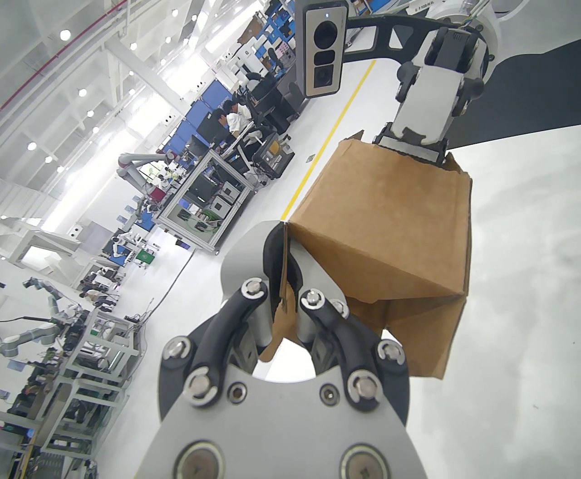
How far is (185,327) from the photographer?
2.583m

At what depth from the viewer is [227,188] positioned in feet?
10.263

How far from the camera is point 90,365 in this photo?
10.131ft

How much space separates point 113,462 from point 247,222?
3.224 metres

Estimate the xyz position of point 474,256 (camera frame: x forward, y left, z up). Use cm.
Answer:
(37.4, -34.3, -2.6)

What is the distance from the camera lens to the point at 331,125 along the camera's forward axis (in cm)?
278.4

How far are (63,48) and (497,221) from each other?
9896 mm

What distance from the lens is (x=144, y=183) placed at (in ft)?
9.647

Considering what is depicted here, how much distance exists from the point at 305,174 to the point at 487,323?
2.397 metres

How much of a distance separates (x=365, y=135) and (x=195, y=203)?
2.564 meters

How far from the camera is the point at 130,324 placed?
3753 mm

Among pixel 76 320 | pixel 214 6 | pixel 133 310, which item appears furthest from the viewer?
pixel 214 6

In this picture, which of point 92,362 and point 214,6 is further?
point 214,6

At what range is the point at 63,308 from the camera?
3451 millimetres

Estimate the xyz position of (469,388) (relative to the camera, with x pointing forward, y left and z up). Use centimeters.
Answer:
(28.7, -26.6, -20.9)

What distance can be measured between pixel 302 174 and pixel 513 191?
2340 millimetres

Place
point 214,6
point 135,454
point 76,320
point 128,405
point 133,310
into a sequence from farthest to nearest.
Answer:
point 214,6 → point 133,310 → point 76,320 → point 128,405 → point 135,454

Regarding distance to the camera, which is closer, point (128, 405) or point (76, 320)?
point (128, 405)

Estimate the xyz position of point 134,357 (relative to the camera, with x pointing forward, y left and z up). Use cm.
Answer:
(329.1, 236.1, -182.1)

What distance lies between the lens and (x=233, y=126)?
3323 millimetres

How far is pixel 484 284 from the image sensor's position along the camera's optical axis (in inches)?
13.45

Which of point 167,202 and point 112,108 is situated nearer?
point 167,202

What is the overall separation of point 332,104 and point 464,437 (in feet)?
12.490
